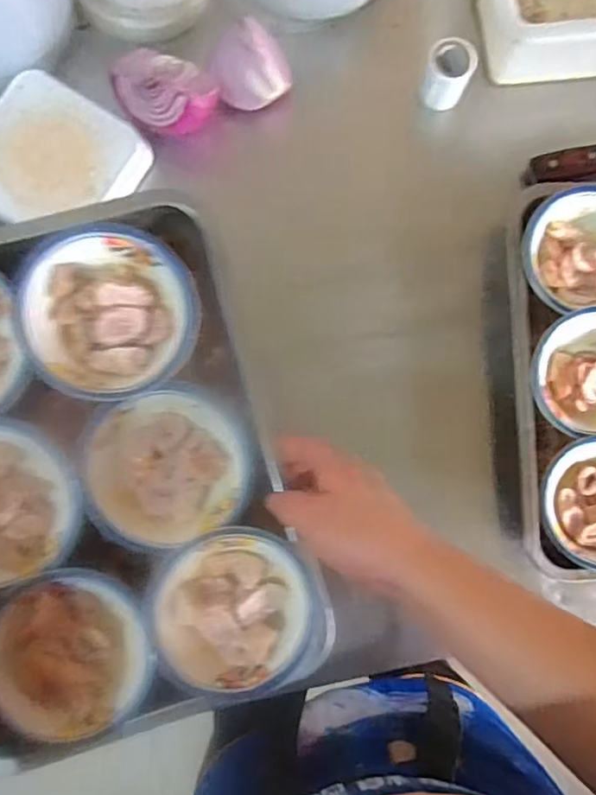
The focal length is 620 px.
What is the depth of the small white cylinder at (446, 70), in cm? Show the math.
Endpoints: (462, 38), (433, 112)
Physical size ≈ 8.1 cm
Size in the image = √((462 - 433)² + (112 - 38)²) = 79 px
Depth = focal length × physical size / size in the image = 620 × 8.1 / 79 = 63.6 cm
